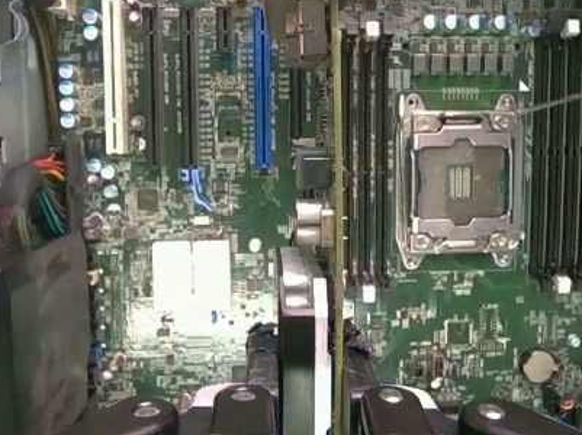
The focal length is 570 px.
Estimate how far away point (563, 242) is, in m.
0.341
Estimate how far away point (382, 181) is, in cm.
33.3
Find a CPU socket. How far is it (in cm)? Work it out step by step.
Pixel: (459, 158)
Endpoints: (458, 110), (458, 253)
Apparent span = 253 - 110 = 143 px
Actual span: about 8.3 cm
Depth = focal length * actual span / apparent span = 570 * 8.3 / 143 = 33.1 cm
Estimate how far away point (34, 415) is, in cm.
23.9
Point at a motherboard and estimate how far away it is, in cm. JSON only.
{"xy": [472, 25], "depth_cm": 32.2}
